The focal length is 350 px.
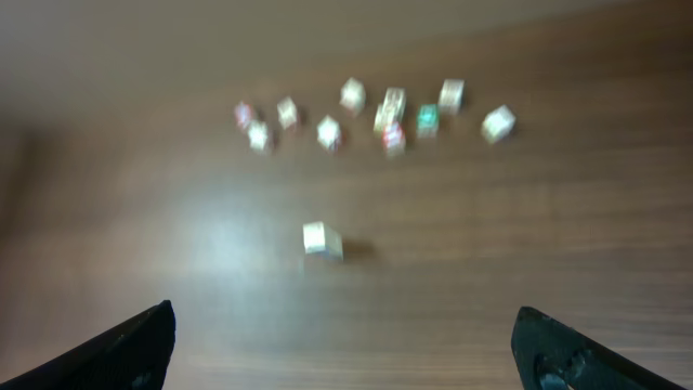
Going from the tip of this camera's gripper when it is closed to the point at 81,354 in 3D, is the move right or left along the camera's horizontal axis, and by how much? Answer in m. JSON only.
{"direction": "left", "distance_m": 0.049}

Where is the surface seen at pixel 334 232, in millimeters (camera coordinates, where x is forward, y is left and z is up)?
(524, 14, -57)

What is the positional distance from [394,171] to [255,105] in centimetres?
32.2

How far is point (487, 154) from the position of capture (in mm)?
548

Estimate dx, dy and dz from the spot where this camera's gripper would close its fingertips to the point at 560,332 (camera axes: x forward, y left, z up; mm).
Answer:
(-19, -48, 5)

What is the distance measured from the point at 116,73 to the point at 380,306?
0.67 m

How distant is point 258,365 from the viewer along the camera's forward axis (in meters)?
0.53

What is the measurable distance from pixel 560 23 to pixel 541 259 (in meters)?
0.41

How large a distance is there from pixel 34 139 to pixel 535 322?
112.9cm

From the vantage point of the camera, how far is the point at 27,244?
0.74 meters

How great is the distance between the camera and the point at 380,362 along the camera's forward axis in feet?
1.61

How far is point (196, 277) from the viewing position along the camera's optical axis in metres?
0.61

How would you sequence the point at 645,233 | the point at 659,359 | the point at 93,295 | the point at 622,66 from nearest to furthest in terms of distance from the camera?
the point at 659,359 → the point at 645,233 → the point at 622,66 → the point at 93,295

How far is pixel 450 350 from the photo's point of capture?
47.4cm

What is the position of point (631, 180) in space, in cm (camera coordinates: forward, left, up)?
(48.3, -40.2, 1.9)

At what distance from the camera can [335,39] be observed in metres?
0.63

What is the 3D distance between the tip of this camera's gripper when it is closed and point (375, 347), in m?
0.45

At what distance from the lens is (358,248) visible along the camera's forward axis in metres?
0.55

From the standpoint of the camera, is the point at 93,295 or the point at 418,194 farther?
the point at 93,295

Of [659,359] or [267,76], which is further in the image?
[267,76]

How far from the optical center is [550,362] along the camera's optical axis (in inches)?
3.07

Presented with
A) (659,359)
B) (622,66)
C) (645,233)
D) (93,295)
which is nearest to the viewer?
(659,359)

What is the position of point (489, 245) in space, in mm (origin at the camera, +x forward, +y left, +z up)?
(504, -211, -74)

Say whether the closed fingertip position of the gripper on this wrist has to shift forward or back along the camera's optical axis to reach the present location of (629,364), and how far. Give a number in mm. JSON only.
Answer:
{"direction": "back", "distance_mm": 31}

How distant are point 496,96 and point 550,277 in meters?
0.29

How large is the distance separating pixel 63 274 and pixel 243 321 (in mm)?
420

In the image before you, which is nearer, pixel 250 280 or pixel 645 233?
pixel 645 233
